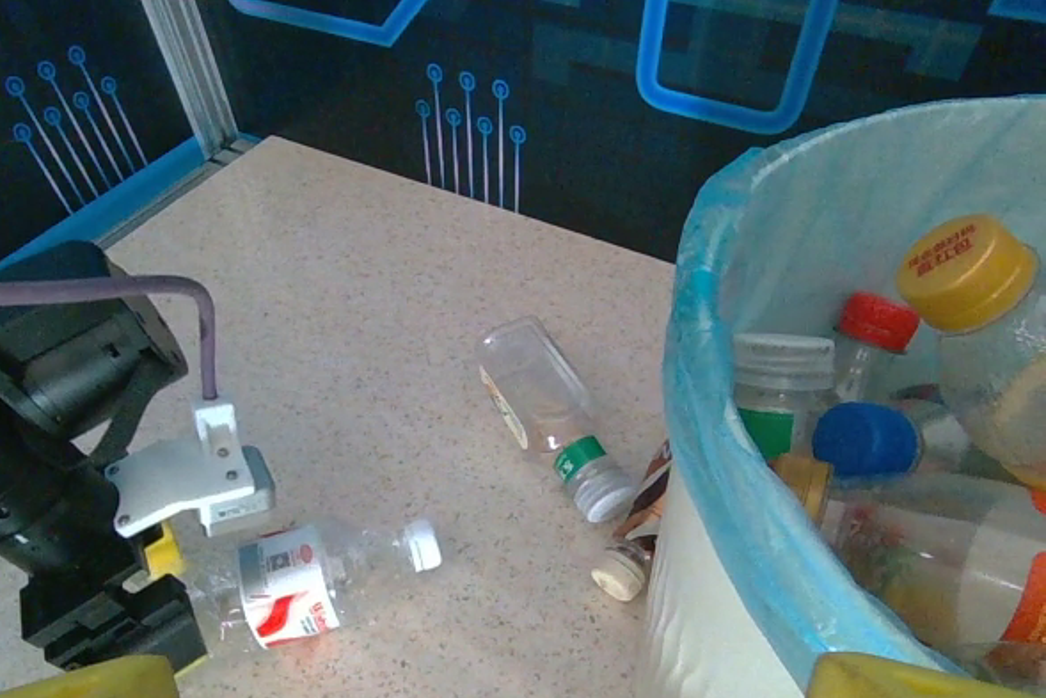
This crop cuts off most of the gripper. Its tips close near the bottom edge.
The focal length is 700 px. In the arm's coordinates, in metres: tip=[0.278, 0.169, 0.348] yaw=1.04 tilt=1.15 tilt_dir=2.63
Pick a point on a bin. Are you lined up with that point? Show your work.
Bin: pixel (718, 693)
Where the gripper would land if it went straight down: below the image
Offset right in the image ≈ 0.073 m
Offset up in the image ≈ 0.050 m
Image right, in the arm's axes = (cos(yaw), sin(yaw)) = (cos(1.04), sin(1.04)) = (0.506, 0.862)
Image up, in the arm's axes = (-sin(yaw), cos(yaw)) = (-0.862, 0.506)
Move = offset right · image right + offset up · image up = 0.073 · (0.506, 0.862) + 0.050 · (-0.862, 0.506) = (-0.006, 0.088) m
New position = tip + move = (0.278, 0.169) + (-0.006, 0.088) = (0.272, 0.257) m
Distance to move = √((-0.006)² + 0.088²) = 0.088 m
Lined up (within 0.02 m)? 0.088 ≥ 0.02, so no
